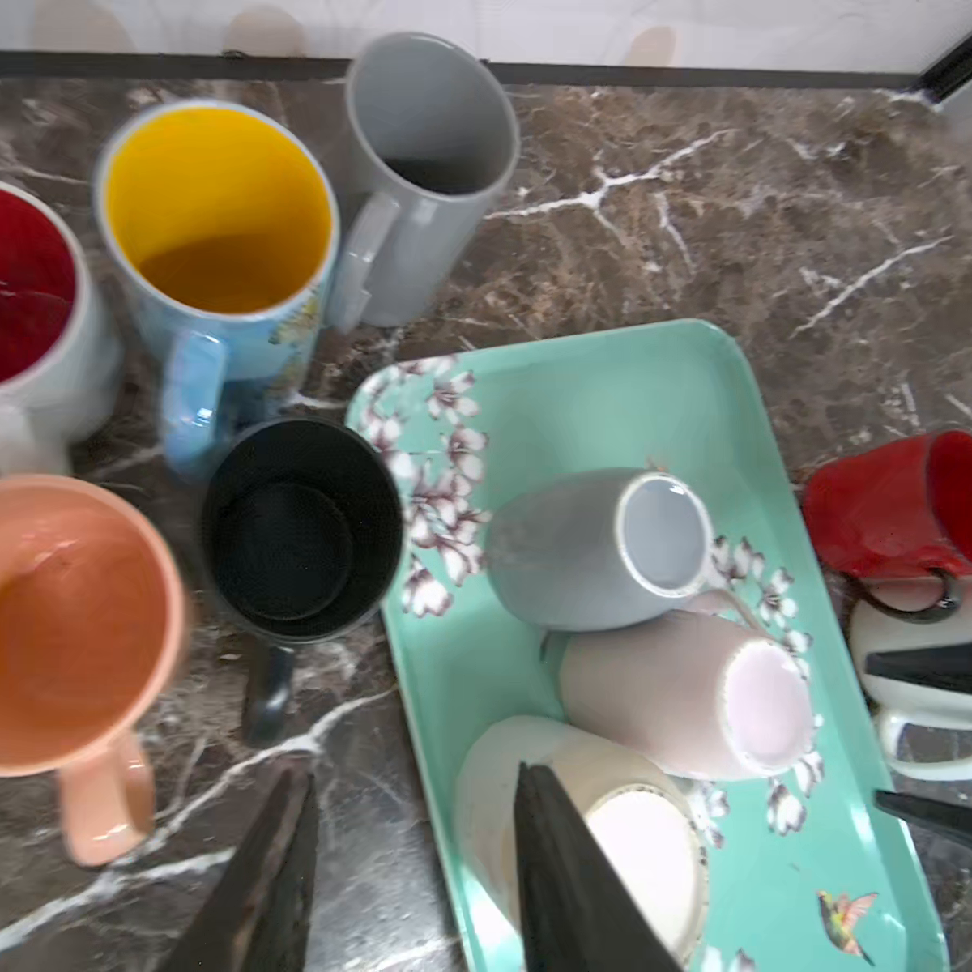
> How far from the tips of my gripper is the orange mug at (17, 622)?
around 23.2 cm
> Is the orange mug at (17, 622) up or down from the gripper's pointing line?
down
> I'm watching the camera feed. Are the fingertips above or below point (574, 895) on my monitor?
above
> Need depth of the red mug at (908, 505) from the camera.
around 33.6 cm
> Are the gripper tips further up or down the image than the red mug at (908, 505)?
down
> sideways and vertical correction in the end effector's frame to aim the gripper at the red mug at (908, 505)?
30.5 cm right, 7.4 cm down
